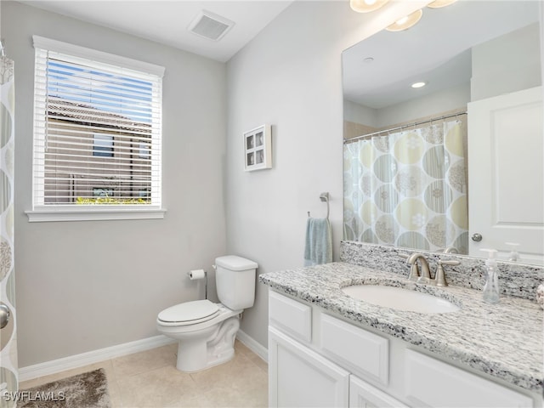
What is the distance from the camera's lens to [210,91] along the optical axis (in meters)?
2.73

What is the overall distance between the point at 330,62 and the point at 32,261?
2.38 m

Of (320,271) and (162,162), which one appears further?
(162,162)

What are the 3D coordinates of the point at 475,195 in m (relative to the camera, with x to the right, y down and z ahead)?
(0.79, -0.03, 1.13)

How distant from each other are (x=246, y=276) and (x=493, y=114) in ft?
5.98

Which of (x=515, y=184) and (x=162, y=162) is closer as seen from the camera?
(x=515, y=184)

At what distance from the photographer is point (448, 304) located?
3.43 feet

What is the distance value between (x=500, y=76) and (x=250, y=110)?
68.8 inches

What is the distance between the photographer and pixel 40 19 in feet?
6.67

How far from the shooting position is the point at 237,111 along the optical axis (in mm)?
2633

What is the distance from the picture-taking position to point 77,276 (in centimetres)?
216

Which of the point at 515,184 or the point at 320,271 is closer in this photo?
the point at 515,184

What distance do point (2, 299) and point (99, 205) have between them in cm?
95

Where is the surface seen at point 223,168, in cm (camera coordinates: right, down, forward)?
(-47, -34, 279)

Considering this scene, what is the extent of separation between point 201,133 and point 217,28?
2.81ft

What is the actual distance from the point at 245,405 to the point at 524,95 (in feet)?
6.64

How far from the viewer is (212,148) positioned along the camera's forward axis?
108 inches

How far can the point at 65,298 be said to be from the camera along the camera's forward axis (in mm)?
2119

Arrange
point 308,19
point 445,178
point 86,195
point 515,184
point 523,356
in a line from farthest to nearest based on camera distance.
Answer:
point 86,195
point 308,19
point 445,178
point 515,184
point 523,356

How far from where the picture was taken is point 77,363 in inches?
84.3

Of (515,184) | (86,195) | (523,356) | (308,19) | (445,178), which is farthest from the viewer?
(86,195)

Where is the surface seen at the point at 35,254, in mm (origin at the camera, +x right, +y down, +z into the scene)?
(-1652, 353, 2021)

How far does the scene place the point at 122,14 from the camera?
6.95 ft
